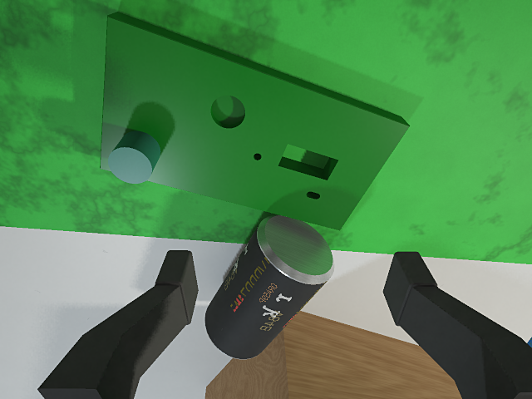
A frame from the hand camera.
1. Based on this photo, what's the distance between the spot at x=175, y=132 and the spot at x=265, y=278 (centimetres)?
11.4
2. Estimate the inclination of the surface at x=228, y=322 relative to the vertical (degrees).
47
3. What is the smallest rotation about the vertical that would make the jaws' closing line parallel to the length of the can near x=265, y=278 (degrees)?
64
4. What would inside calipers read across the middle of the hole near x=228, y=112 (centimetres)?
2.1
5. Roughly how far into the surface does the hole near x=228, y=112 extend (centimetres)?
0.6
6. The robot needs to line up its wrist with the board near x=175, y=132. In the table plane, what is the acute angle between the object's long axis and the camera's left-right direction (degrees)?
20
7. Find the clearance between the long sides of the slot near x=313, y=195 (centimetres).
0.5
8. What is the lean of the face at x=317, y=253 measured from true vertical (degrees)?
0
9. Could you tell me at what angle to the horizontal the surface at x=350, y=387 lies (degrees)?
90
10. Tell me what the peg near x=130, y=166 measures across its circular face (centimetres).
2.5
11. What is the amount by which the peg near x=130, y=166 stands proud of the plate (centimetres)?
2.2
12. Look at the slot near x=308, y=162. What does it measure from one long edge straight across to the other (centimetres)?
1.7
